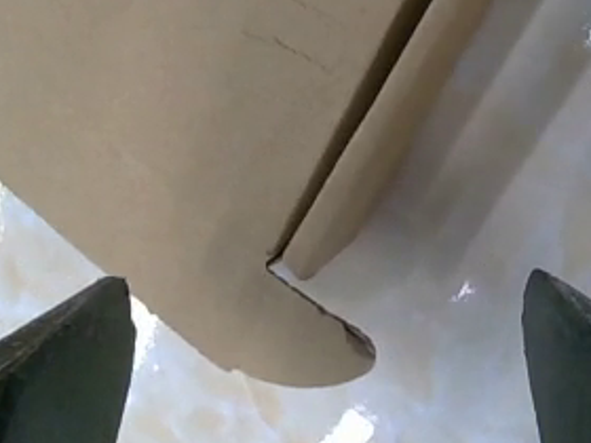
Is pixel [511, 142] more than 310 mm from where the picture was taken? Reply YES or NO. NO
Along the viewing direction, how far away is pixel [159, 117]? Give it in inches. About 6.6 in from the camera.
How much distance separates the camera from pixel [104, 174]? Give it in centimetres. I'd estimate 18.0 cm.
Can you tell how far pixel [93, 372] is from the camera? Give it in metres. About 0.126 m from the camera.
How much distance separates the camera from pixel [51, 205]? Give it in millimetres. I'd estimate 191 mm.
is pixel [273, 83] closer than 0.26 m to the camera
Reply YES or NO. YES
